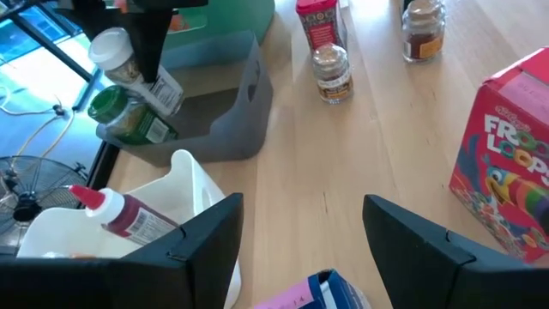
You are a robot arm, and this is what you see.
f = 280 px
Input: Camera stays still; the green-lidded jar @ x=121, y=111 moves. Right or left to be horizontally centred?
Output: right
Input: Is the green-lidded jar @ x=121, y=111 narrower than 2cm or not? Write 1 for yes and 0 for no.
Output: 0
Input: Moving the green-lidded jar @ x=121, y=111 toward the white-capped jar @ x=111, y=55: up or down, as seen in the picture?
Output: up
